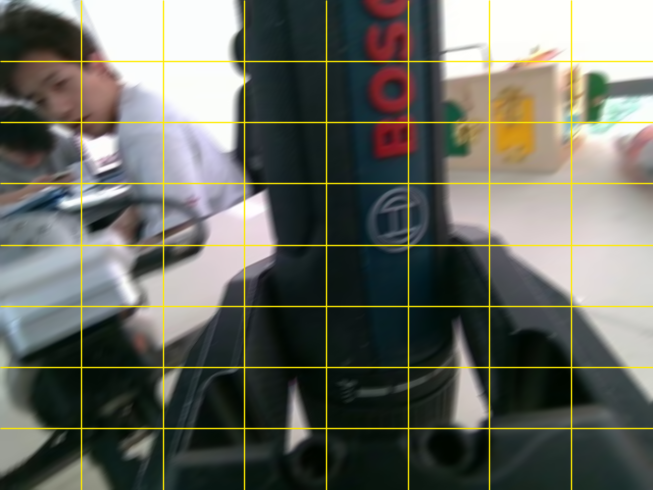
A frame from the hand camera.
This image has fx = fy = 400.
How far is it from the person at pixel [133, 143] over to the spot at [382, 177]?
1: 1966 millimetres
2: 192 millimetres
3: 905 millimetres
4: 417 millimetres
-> 3
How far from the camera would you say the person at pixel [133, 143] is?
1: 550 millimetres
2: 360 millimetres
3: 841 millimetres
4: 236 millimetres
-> 3
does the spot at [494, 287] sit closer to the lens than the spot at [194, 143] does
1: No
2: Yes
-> 2
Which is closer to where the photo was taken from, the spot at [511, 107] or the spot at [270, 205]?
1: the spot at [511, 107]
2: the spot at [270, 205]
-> 2
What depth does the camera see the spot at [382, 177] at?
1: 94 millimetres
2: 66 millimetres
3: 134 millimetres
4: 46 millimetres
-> 2
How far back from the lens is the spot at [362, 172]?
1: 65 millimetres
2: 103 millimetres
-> 1
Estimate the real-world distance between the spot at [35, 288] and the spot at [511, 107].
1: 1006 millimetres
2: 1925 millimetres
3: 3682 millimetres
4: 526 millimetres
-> 4
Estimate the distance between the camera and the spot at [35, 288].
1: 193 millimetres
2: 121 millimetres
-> 2
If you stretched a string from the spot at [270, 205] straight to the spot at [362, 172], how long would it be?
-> 21 millimetres
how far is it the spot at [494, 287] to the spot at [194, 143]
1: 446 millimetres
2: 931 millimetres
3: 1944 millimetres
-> 2
